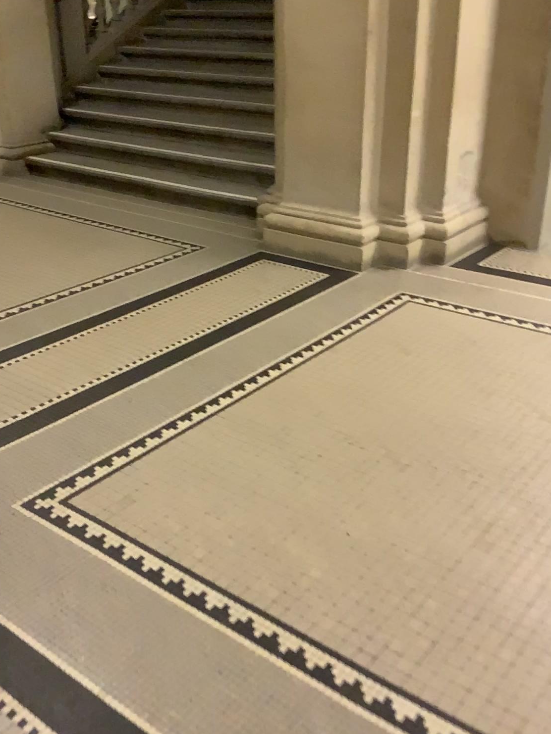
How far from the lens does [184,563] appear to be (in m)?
2.23

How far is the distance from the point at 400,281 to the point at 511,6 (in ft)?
5.32

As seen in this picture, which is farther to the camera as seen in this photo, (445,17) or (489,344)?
(445,17)

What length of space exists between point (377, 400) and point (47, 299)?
1958 millimetres

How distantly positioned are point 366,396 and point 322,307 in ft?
3.17

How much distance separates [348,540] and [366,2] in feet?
9.56

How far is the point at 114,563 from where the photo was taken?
2229 mm

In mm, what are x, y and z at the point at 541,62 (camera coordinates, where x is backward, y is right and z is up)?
(-4426, 1487, 1706)

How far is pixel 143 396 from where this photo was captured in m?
3.12

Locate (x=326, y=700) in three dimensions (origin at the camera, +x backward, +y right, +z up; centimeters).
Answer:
(-179, 11, -75)

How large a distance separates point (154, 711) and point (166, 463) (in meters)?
1.04

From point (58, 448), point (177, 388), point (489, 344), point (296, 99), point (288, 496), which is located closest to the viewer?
point (288, 496)

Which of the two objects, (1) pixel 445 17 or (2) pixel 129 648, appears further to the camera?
(1) pixel 445 17

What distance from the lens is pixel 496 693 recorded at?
180 cm

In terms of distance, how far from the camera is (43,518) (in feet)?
7.89

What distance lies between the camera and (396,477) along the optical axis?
2.60m

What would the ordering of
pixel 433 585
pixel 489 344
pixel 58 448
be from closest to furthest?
pixel 433 585, pixel 58 448, pixel 489 344

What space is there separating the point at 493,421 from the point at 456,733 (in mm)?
1423

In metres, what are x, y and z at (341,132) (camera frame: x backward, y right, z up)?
(-4.36, 0.36, 1.30)

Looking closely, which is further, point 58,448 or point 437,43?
point 437,43

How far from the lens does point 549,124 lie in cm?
456

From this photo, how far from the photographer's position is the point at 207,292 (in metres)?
4.18

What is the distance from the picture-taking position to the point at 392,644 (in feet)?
6.35
